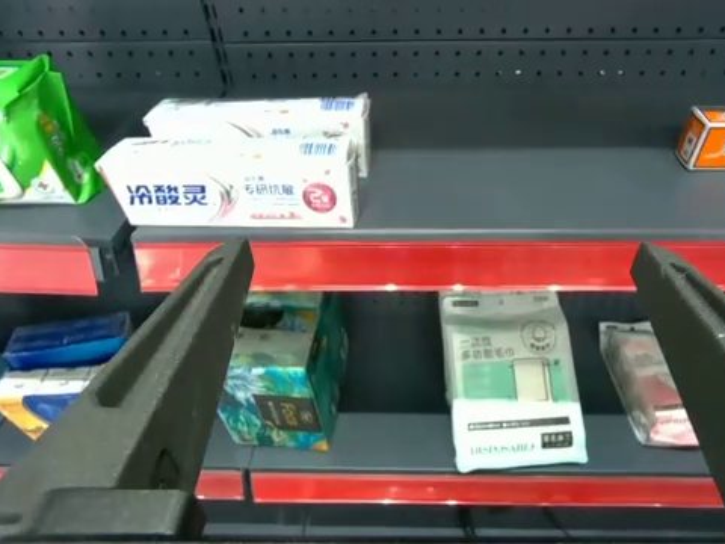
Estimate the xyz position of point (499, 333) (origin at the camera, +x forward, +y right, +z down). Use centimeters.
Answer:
(67.3, 19.0, 8.5)

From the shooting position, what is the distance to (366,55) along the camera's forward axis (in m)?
0.59

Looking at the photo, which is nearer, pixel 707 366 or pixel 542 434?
pixel 707 366

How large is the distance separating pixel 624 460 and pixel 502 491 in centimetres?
17.5

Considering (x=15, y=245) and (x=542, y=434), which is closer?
(x=15, y=245)

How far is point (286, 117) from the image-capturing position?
0.43 meters

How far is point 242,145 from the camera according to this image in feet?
1.26

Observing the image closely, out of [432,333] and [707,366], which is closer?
[707,366]

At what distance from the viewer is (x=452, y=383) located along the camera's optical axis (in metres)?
0.67

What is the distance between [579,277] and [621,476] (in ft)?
1.35

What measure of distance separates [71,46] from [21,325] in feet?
1.56

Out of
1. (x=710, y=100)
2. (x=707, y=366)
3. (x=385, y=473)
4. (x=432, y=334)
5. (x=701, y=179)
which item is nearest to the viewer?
(x=707, y=366)

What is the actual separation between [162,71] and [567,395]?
2.170 feet

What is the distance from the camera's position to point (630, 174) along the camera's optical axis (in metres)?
0.42

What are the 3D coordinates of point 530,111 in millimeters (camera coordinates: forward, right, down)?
(536, 186, -177)

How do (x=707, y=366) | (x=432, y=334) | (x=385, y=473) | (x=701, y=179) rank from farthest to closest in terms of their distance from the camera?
(x=432, y=334) > (x=385, y=473) > (x=701, y=179) > (x=707, y=366)

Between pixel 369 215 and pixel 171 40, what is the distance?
39.2 cm

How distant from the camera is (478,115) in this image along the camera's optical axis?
1.768ft

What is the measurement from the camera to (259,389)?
0.61 meters

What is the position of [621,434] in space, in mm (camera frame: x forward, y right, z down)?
(668, 366, 230)

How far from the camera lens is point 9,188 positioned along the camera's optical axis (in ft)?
1.48

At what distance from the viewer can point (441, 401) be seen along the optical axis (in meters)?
0.74

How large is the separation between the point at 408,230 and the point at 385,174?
93 mm
